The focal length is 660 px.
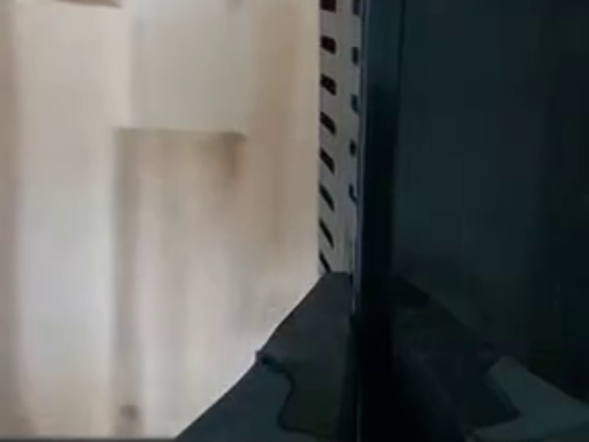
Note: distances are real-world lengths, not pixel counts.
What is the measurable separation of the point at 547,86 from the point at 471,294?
0.071m

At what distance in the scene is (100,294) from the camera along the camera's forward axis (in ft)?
0.794

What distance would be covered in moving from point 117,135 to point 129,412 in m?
0.106

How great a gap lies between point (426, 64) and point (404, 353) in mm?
132

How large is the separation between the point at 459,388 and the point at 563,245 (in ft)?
0.552

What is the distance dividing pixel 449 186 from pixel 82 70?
12.8 centimetres

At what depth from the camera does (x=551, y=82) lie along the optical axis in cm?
20.3

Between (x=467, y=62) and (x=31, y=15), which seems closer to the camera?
(x=467, y=62)

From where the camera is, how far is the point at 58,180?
0.230 m

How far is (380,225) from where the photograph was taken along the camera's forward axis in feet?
0.291

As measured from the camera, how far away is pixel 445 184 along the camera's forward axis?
205 millimetres

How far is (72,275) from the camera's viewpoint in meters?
0.239

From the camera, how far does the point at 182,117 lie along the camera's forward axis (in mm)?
232

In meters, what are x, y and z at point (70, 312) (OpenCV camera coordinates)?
(-0.081, 0.033, 0.242)

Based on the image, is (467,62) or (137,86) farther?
(137,86)

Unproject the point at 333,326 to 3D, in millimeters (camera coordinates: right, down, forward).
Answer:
(5, 13, 84)

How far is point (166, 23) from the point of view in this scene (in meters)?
0.224

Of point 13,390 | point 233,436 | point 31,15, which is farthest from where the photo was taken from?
point 13,390

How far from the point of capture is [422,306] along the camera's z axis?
0.299 feet

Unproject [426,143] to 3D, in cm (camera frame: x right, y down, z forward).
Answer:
(4.0, -2.4, 20.0)

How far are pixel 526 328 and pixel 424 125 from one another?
8.2 cm

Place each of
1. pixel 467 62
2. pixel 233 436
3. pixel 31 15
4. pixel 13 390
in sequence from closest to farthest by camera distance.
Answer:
pixel 233 436 → pixel 467 62 → pixel 31 15 → pixel 13 390

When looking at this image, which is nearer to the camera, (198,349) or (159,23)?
(159,23)
